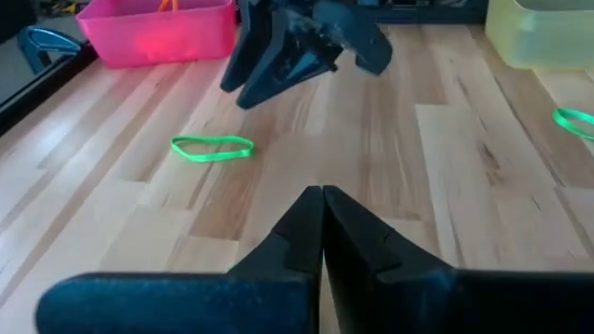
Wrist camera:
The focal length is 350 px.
Which way, up or down in its own camera frame, should the end effector shift to point directly at the yellow basket @ (561, 26)? -> Up
Where do I need to move, side to side and up and down, to be pointing at the pink basket @ (137, 36)? (Unit: m) -> Left 0.196m, up 0.033m
Which way is the yellow basket @ (561, 26) from the gripper, left or right? -> Right
Report the distance the pink basket @ (137, 36) lies ahead of the fingertips along the gripper's heading. (Unit: m) -> 0.335m
Range to the yellow basket @ (561, 26)? (Unit: m) -> 0.345m
